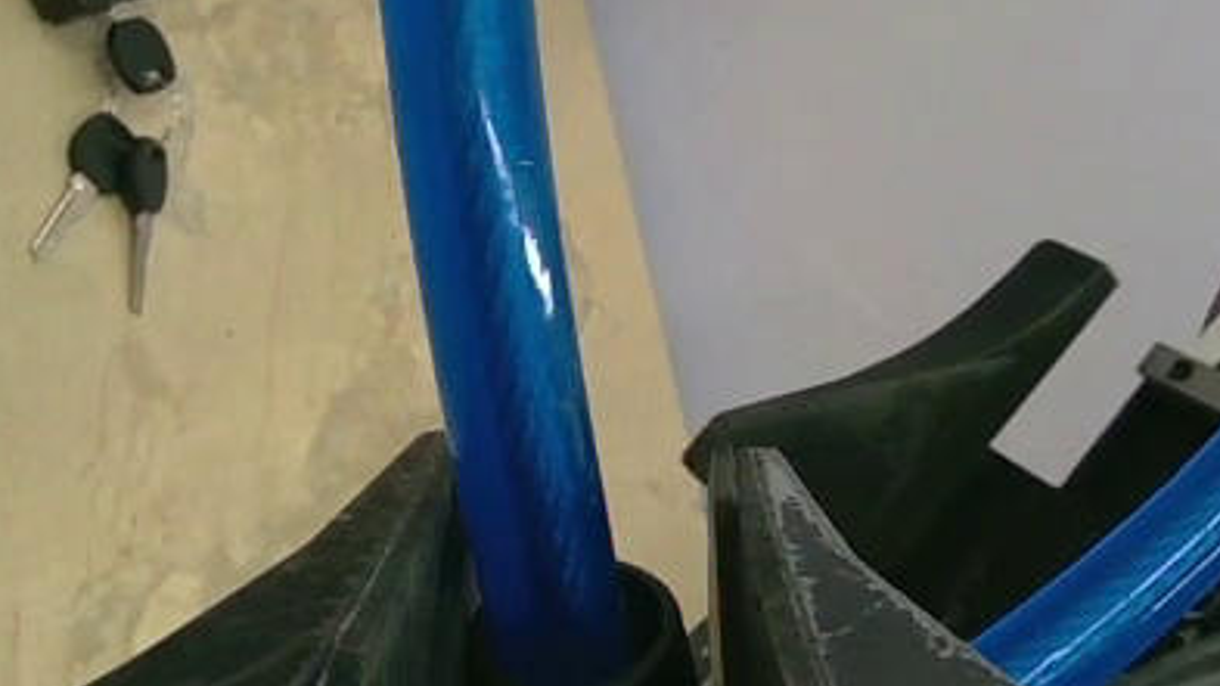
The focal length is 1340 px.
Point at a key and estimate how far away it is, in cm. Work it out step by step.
Location: (94, 153)
Opposite edges: (64, 234), (114, 117)
Apparent span = sqrt((114 - 64)**2 + (234 - 117)**2) = 127 px
Actual span ~ 3.9 cm
Depth = focal length * actual span / apparent span = 1340 * 3.9 / 127 = 41.1 cm
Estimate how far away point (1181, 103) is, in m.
0.68
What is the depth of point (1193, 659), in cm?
20.0
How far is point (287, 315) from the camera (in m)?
0.47
